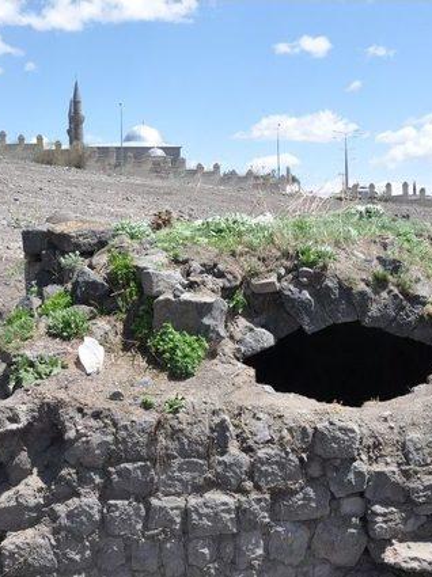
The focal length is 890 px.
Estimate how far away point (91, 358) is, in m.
7.398
